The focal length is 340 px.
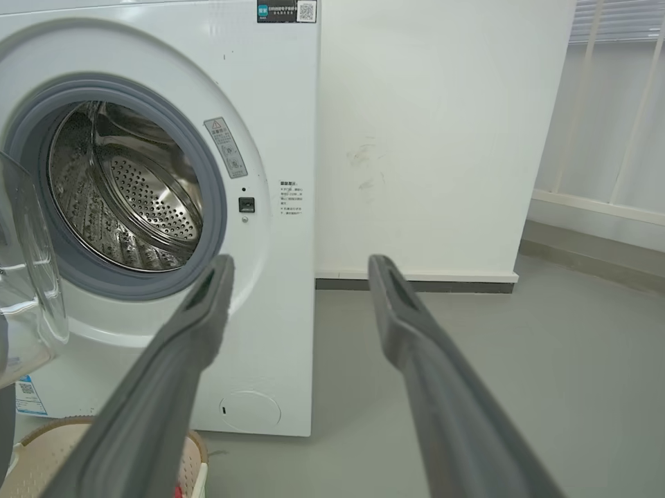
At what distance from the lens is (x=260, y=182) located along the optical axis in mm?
464

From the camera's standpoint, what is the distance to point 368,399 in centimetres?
79.4

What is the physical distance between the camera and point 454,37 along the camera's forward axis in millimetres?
928

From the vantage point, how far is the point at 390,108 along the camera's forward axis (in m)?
0.987

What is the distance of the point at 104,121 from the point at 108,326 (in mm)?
532

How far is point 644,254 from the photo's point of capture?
1429 millimetres

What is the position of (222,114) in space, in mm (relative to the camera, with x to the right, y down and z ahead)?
(-144, -175, 429)

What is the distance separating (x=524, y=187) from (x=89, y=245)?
3.829 feet

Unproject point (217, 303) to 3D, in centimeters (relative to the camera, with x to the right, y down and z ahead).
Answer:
(-3.2, 1.5, 9.2)

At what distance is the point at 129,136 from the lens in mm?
795

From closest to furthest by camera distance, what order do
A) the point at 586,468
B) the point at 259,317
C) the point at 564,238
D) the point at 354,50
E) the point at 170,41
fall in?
the point at 170,41 → the point at 259,317 → the point at 586,468 → the point at 354,50 → the point at 564,238

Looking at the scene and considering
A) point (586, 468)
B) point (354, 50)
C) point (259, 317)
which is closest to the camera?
point (259, 317)

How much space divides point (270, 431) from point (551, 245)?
1.391 meters

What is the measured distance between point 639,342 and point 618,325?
0.080 meters

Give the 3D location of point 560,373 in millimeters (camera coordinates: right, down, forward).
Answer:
(563, 312, 904)

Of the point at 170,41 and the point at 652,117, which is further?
the point at 652,117

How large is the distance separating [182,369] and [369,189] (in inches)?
40.71

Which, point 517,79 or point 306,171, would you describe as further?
point 517,79

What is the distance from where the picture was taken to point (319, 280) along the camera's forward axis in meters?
1.184

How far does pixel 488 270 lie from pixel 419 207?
13.14 inches

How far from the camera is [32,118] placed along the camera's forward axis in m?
0.423

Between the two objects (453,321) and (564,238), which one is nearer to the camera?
(453,321)

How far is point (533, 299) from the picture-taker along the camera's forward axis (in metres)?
1.229
